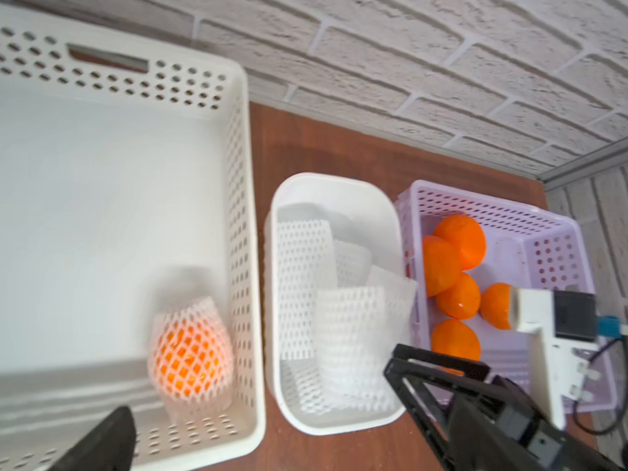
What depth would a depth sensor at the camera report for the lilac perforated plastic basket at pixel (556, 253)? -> 55.0 centimetres
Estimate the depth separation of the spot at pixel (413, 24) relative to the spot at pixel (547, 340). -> 11.9 centimetres
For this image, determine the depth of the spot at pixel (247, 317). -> 30.1 centimetres
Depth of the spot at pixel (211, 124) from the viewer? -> 39.2 centimetres
